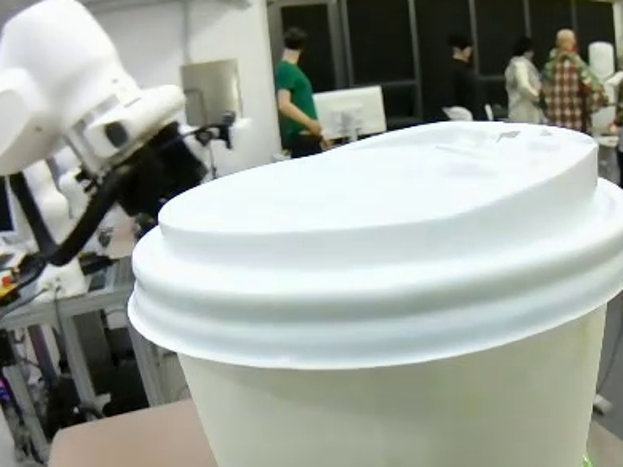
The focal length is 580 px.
Which is more close to camera, pixel (617, 423) or the cup located at (408, 435)?
1. the cup located at (408, 435)
2. pixel (617, 423)
Answer: 1
Distance of pixel (23, 267) from the lens?
1. 7.9 ft
2. 13.4 ft
Answer: 1
Is pixel (179, 135) nearer to the camera than pixel (184, 64), or the other way round?
1. pixel (179, 135)
2. pixel (184, 64)
Answer: 1
